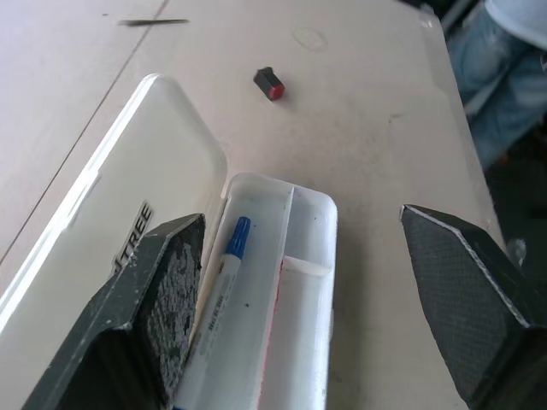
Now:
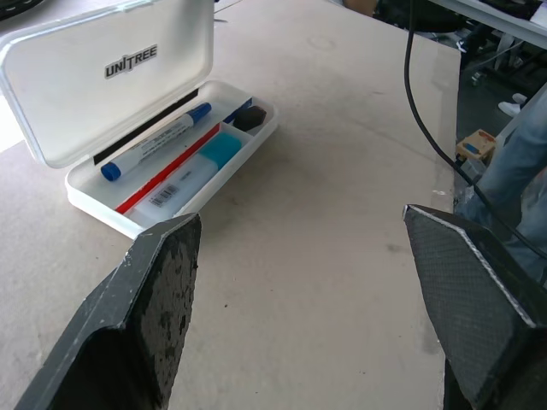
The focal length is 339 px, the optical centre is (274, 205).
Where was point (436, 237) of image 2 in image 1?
on the gripper
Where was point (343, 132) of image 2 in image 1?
[392, 200]
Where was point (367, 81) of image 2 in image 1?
[380, 97]
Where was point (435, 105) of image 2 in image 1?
[449, 119]
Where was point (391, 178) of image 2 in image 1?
hidden
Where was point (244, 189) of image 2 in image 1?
[339, 348]
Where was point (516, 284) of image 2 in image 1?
on the gripper
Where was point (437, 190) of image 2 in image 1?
hidden
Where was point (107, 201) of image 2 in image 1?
out of view
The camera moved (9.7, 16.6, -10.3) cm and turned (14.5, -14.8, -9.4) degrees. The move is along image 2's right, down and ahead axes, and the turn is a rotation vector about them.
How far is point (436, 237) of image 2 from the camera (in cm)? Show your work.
Match in image 1: it moves with the camera, so can't triangulate
Depth by eye ≈ 8.3 cm
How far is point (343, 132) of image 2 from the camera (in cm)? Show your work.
Match in image 1: (392, 200)
Lens distortion: small
Without the rotation = (392, 200) rotated by (-14.5, 14.8, 9.4) degrees = (501, 325)
Disparity in y = 325 - 132 = 193 px
Pixels from centre = 325 - 205 = 120 px
Depth = (focal length × move down - pixels from centre × move ahead) / disparity = (339 × 16.6 - 120 × (-10.3)) / 193 = (5627.4 - (-1236)) / 193 = 6863.4 / 193 = 35.6 cm
